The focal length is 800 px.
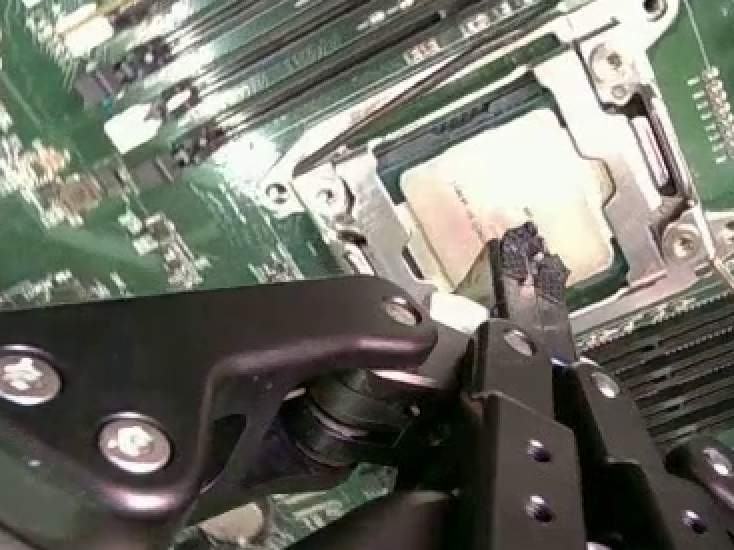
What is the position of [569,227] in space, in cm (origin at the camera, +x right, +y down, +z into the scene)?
(4.7, -1.1, 18.0)

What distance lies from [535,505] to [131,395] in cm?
4.3

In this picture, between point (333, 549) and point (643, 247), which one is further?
point (643, 247)

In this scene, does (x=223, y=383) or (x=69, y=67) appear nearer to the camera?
(x=223, y=383)

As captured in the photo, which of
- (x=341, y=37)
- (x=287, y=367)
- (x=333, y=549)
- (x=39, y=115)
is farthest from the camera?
(x=39, y=115)

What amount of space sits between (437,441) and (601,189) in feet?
0.286

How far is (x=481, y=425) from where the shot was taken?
96 mm

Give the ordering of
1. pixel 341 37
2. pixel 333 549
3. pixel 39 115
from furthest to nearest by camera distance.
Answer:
pixel 39 115 > pixel 341 37 > pixel 333 549

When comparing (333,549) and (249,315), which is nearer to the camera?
(333,549)

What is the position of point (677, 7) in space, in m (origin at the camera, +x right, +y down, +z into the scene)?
(0.065, -0.056, 0.163)

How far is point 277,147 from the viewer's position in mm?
189

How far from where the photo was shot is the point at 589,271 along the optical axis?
0.184 metres

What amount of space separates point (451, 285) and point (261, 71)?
0.065 meters

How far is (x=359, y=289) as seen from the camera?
117 mm

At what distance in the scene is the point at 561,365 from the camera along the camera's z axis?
130 mm

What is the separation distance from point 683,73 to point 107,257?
0.477 feet

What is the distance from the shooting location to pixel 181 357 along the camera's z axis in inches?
3.43

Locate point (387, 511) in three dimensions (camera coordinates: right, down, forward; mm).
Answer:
(2, 25, 84)

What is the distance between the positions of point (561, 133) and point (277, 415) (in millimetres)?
95

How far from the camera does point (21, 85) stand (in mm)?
192

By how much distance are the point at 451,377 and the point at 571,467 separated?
0.093ft

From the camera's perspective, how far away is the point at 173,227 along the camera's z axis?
0.203 metres

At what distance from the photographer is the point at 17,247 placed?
211mm
